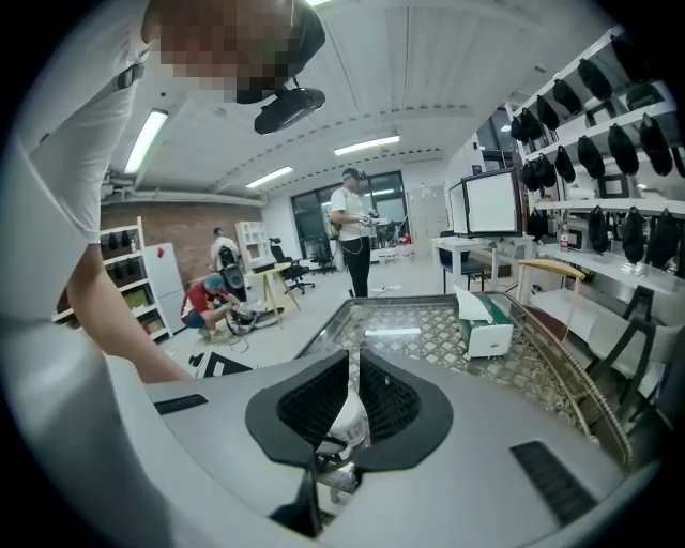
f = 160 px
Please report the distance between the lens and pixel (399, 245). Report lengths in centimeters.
I'd estimate 424cm.

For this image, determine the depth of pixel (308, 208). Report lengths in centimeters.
Around 467cm.

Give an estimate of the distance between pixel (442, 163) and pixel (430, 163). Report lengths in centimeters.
It comes to 33cm.

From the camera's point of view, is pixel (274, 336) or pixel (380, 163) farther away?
It's pixel (380, 163).

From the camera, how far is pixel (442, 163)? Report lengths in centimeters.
352cm from the camera.

